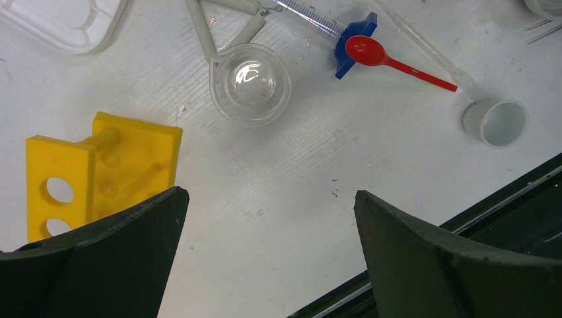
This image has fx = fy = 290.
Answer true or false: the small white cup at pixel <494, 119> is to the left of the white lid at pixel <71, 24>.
False

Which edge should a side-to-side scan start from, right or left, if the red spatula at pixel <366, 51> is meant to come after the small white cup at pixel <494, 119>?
Right

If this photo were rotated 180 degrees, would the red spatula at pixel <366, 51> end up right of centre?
No

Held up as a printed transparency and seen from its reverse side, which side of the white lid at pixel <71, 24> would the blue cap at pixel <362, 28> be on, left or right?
Left

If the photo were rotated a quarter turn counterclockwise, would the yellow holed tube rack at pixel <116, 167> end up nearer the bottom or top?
Bottom

